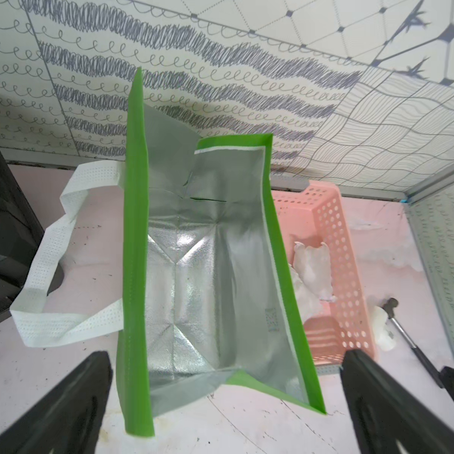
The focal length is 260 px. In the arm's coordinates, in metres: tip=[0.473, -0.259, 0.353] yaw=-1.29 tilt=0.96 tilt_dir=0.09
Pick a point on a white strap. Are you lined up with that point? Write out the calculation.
White strap: at (45, 330)
Where the gripper would land if lowered vertically: (166, 360)
Offset right in the picture ≈ -0.108 m
Offset up in the picture ≈ 0.021 m
Picture right, in the arm's axes = (cos(yaw), sin(yaw)) = (cos(-1.29), sin(-1.29)) = (0.277, -0.961)
Picture up, in the arm's axes = (-sin(yaw), cos(yaw)) = (0.961, 0.277)
Move = offset right · picture right + offset up · picture up = -0.108 · (0.277, -0.961) + 0.021 · (0.961, 0.277) = (-0.010, 0.110) m
Target = tip + move = (0.473, -0.259) + (-0.010, 0.110) = (0.463, -0.149) m
Length of the move = √((-0.010)² + 0.110²) = 0.110 m
Lined up (within 0.02 m)? 0.110 ≥ 0.02, so no
